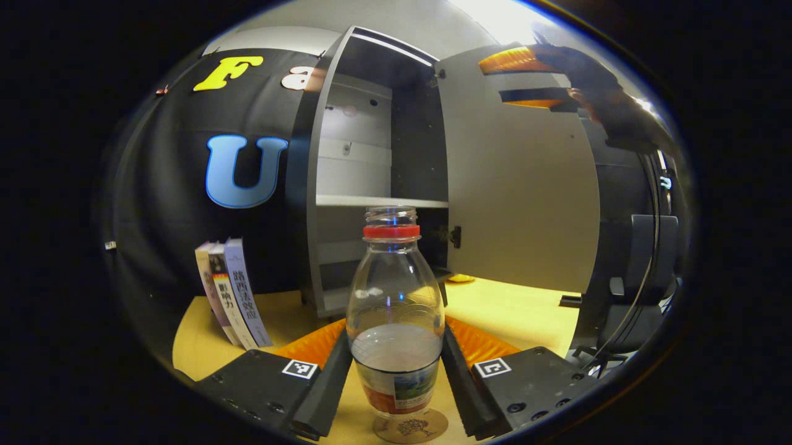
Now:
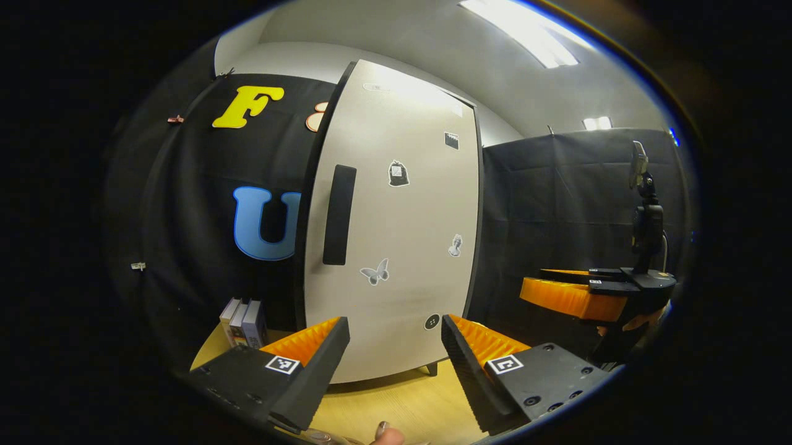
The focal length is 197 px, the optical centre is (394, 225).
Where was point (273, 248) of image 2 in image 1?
[248, 193]
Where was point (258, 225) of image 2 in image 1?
[232, 171]
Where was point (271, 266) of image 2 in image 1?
[245, 213]
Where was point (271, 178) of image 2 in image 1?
[246, 127]
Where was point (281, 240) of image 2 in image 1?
[257, 183]
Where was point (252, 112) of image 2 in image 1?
[232, 76]
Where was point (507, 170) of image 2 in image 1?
hidden
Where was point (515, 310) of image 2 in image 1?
hidden
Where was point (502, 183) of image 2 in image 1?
hidden
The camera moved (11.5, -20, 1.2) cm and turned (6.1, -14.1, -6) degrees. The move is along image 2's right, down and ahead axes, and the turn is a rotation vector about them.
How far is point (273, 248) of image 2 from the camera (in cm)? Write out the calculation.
Same point in image 1: (248, 193)
Lens distortion: too large to triangulate
Estimated depth ≈ 65.0 cm
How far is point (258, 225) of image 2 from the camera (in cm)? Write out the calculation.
Same point in image 1: (232, 171)
Lens distortion: too large to triangulate
Estimated depth ≈ 62.3 cm
